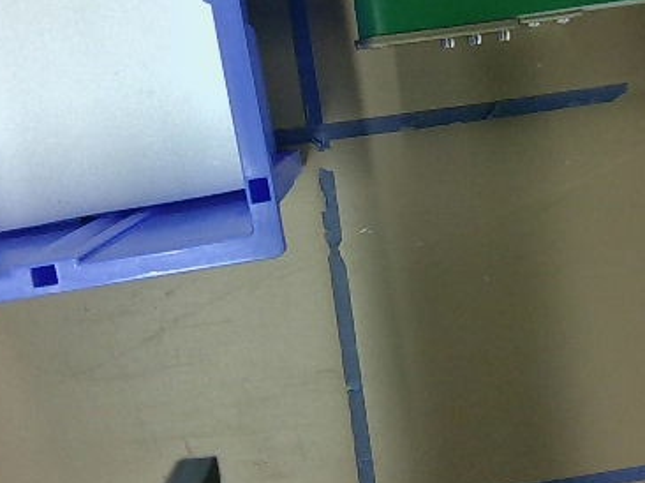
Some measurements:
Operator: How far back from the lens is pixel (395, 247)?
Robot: 0.489 m
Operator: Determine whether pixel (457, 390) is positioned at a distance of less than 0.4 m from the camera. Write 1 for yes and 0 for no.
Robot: 0
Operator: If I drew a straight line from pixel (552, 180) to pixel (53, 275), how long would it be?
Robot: 0.280 m
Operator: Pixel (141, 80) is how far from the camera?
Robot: 0.446 m
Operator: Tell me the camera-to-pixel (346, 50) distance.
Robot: 0.468 m
